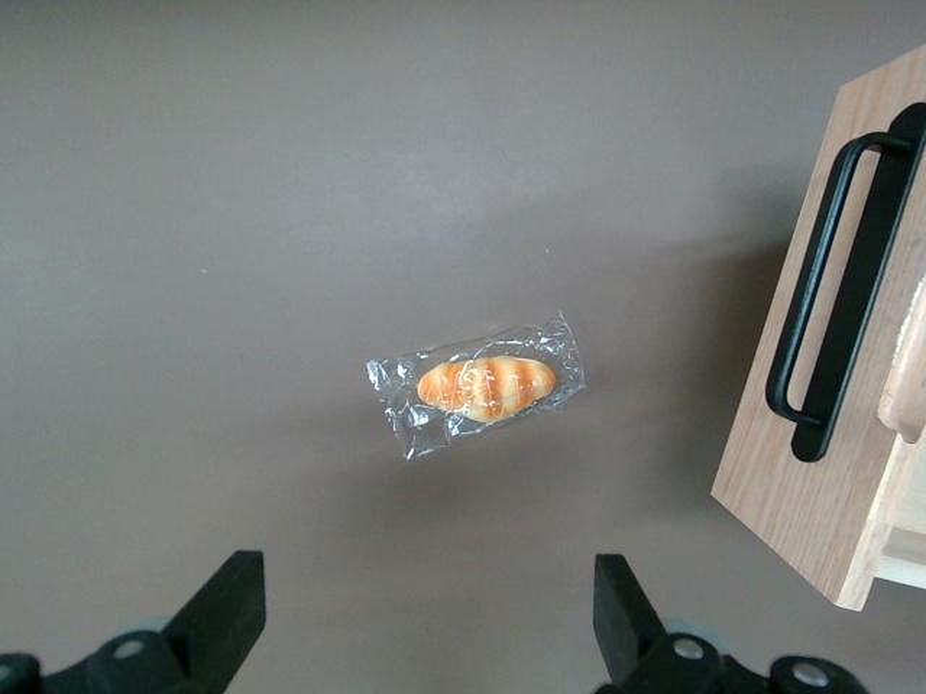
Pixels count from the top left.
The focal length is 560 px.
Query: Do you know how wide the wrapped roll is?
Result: 0.062 metres.
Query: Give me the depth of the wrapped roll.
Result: 0.523 metres.
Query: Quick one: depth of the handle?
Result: 0.322 metres.
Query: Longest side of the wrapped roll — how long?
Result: 0.130 metres.
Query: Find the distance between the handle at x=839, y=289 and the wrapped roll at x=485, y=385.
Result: 0.290 metres.
